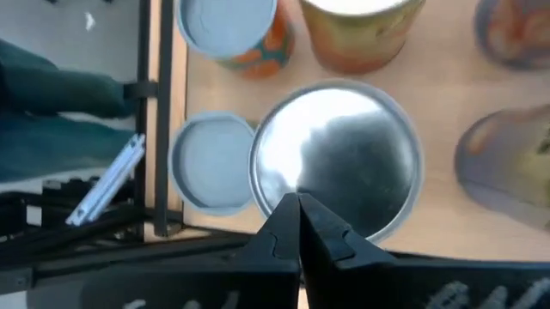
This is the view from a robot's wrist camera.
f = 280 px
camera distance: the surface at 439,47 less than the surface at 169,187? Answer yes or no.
yes

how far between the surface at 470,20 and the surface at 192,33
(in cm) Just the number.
18.0

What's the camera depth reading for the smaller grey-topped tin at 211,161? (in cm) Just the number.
17.3

